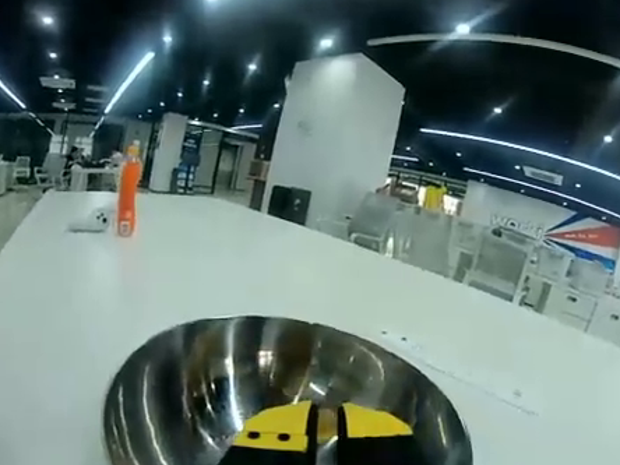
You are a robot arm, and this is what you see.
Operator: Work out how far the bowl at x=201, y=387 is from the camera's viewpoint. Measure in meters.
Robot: 0.161 m
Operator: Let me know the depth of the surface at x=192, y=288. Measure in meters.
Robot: 0.482 m
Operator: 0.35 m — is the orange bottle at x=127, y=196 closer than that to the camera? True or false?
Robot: False
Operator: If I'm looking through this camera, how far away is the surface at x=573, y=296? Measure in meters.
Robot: 1.473 m
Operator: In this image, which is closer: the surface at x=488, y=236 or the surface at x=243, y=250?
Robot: The surface at x=243, y=250
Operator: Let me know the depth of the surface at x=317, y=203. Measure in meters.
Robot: 3.027 m
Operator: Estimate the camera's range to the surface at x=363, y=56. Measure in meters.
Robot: 2.863 m
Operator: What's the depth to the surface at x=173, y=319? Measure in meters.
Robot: 0.367 m
